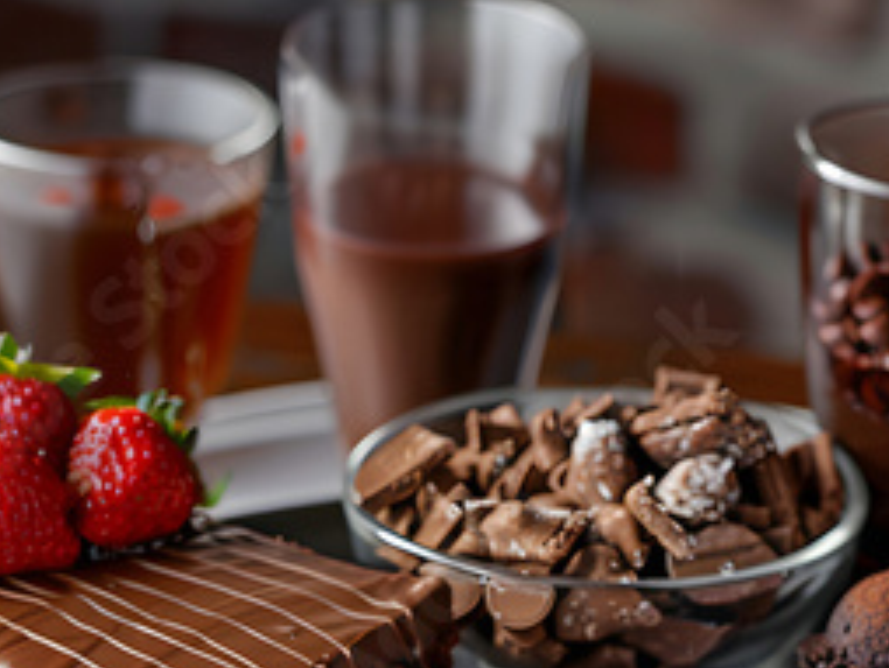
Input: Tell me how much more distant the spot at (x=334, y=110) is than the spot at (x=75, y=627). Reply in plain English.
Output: My estimate is 17.8cm.
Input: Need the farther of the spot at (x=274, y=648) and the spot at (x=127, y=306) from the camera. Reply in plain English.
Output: The spot at (x=127, y=306).
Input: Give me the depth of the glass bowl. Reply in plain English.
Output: The glass bowl sits about 73.4cm away.
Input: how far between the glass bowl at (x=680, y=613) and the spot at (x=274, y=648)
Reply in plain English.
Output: Looks like 10.5cm.
